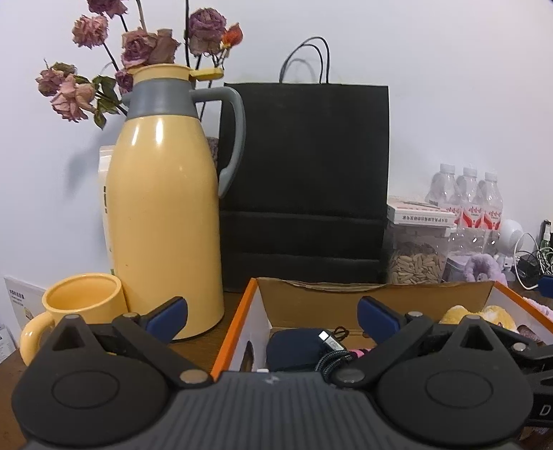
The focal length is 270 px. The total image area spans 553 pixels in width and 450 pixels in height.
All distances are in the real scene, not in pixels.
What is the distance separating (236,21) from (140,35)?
264 millimetres

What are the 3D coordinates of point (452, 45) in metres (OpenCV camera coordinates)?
(0.392, -0.403, 0.393)

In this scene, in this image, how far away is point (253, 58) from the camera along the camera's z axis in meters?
0.440

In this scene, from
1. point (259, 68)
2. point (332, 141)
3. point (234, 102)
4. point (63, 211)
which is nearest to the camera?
point (234, 102)

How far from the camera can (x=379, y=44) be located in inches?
16.31

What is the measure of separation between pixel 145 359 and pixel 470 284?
0.354 meters

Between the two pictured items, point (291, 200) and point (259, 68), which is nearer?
point (291, 200)

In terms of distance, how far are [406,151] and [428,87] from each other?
0.153 m

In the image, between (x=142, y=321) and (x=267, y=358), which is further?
(x=267, y=358)

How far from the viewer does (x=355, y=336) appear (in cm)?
28.9

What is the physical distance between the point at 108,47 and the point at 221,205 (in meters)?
0.503

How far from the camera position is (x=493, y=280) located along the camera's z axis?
0.272m

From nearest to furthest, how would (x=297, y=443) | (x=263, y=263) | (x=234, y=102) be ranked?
(x=297, y=443), (x=234, y=102), (x=263, y=263)

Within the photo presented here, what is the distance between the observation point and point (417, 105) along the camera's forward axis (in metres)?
0.437

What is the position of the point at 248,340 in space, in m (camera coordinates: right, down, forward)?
(-0.024, 0.099, 0.213)

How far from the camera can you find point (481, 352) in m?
0.054

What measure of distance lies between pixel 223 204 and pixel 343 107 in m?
0.228

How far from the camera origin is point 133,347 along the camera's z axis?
0.068 m

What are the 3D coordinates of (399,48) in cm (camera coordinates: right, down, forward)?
(24.9, -36.0, 41.2)

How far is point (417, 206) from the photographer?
360mm

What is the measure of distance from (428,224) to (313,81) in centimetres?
32.4

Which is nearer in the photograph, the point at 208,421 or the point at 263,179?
the point at 208,421

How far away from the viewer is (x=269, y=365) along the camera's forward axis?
221mm
